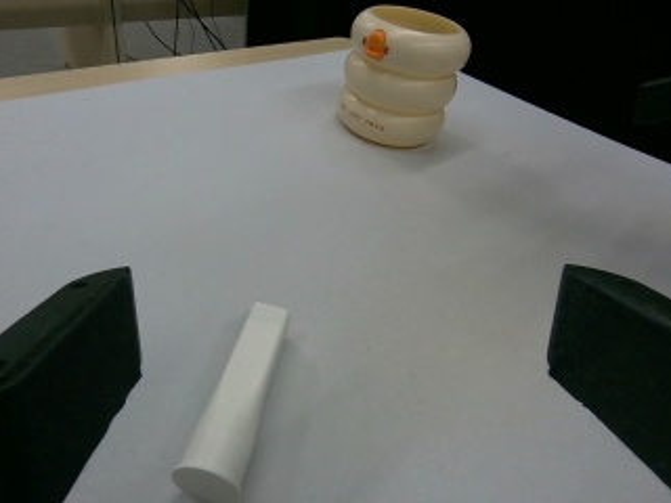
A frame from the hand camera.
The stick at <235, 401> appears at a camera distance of 18.9 cm.
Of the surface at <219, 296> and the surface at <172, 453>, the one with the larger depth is the surface at <219, 296>.
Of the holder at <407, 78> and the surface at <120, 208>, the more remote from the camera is the holder at <407, 78>.
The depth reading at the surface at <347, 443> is 20.7 cm.
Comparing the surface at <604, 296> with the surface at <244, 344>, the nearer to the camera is the surface at <604, 296>.
